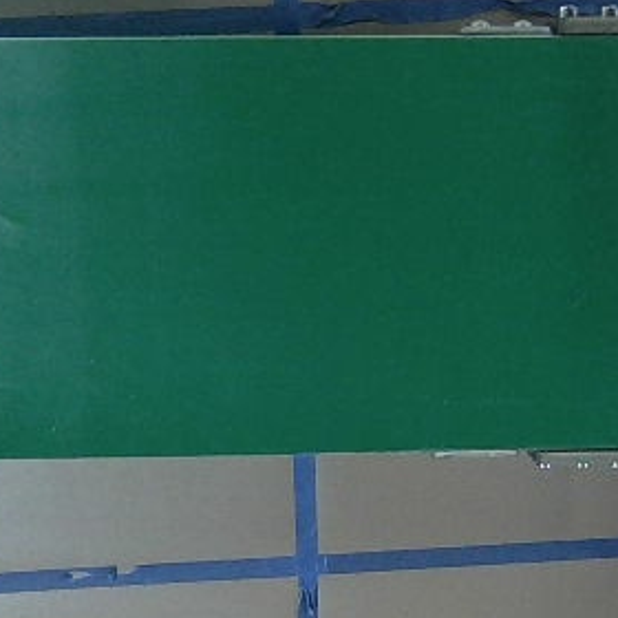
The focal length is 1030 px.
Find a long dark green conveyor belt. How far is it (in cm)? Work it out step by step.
Position in the image: (175, 246)
Edge pixels: (171, 41), (177, 454)
Span in the image = sqrt((177 - 171)^2 + (454 - 41)^2) = 413 px
True span ≈ 14.6 cm
Distance from the camera = focal length * true span / span in the image = 1030 * 14.6 / 413 = 36.4 cm
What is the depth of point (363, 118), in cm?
35.8
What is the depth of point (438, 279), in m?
0.373
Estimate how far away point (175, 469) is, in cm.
46.2
